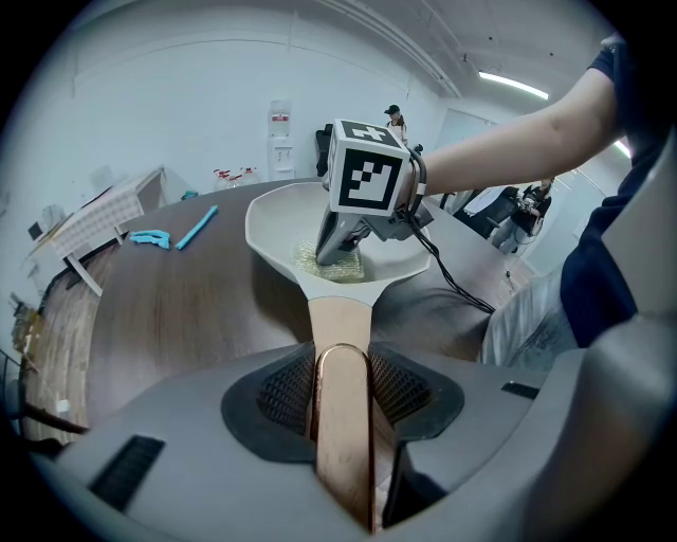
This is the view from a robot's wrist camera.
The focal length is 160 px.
Could you check if the spot at pixel column 453, row 244 is closer to the camera than 20 centimeters? Return a boolean. Answer: False
For this image, is the spot at pixel column 286, row 137 less than 100 centimeters away from the camera? Return a boolean. Answer: False
Which is closer: the spot at pixel column 211, row 341, the spot at pixel column 309, row 190? Reply in plain English. Answer: Depth-wise, of the spot at pixel column 211, row 341 and the spot at pixel column 309, row 190, the nearer is the spot at pixel column 211, row 341.
Estimate how far the spot at pixel column 211, row 341 lies from the spot at pixel column 400, row 407 in the physical scene. (in cm) Roughly is fine. Reply in plain English. Answer: The vector from the spot at pixel column 400, row 407 to the spot at pixel column 211, row 341 has a length of 22 centimeters.
I'm trying to figure out how much farther back the spot at pixel column 325, row 154 is than the spot at pixel column 339, row 198. Any idea (cm)? Roughly is fine. Reply in plain English. Answer: Along the optical axis, the spot at pixel column 325, row 154 is offset behind the spot at pixel column 339, row 198 by 195 centimeters.
Report the depth value at the spot at pixel column 400, row 407. (in cm) Roughly is fine. Reply in plain English. Answer: The camera sees the spot at pixel column 400, row 407 at a depth of 6 centimeters.
Not the pixel distance, the real one: how far is the spot at pixel column 339, row 198 from the spot at pixel column 309, row 190 (cm)? Roughly is fine. Reply in plain English. Answer: Measured point to point, the spot at pixel column 339, row 198 and the spot at pixel column 309, row 190 are 23 centimeters apart.
Quick check: how far is the spot at pixel column 325, row 154 from the spot at pixel column 286, row 137 (cm)? Roughly is fine. Reply in plain English. Answer: A string stretched from the spot at pixel column 325, row 154 to the spot at pixel column 286, row 137 would measure 62 centimeters.
